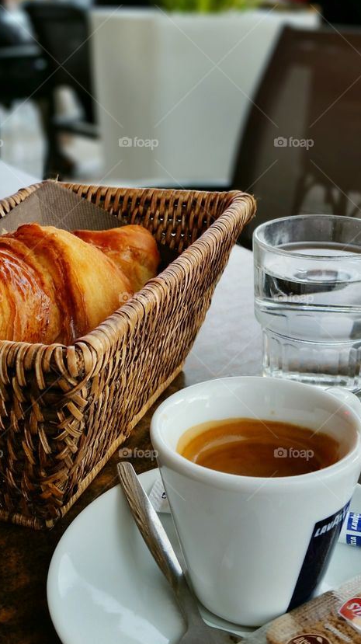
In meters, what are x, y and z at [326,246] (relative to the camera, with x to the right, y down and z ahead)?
(0.12, -0.06, 0.67)

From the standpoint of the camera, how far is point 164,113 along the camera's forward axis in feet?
8.02

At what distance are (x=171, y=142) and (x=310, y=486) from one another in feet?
7.05

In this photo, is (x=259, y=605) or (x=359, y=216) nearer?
(x=259, y=605)

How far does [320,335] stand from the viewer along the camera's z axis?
62cm

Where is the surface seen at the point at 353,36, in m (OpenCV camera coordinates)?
(0.26, -0.43, 1.23)

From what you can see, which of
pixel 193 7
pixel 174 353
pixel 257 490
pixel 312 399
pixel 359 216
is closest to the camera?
pixel 257 490

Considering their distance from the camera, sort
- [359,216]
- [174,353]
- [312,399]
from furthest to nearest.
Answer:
[359,216], [174,353], [312,399]

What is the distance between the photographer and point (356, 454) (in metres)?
0.40

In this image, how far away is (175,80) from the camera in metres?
2.44

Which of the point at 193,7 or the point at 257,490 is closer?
the point at 257,490

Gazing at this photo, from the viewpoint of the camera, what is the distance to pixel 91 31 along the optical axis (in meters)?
2.84

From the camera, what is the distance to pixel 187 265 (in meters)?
0.54

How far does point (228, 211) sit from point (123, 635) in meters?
0.34

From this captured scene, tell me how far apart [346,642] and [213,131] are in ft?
7.16

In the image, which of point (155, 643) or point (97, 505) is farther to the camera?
point (97, 505)

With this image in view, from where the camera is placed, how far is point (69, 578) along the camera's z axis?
42cm

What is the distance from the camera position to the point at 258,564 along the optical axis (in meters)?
0.40

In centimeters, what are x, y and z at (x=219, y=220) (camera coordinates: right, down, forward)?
(3, -8, 62)

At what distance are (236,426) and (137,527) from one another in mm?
80

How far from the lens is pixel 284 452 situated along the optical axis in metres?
0.43

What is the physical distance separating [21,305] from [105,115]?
7.49 ft

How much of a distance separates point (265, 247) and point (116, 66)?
2145 mm
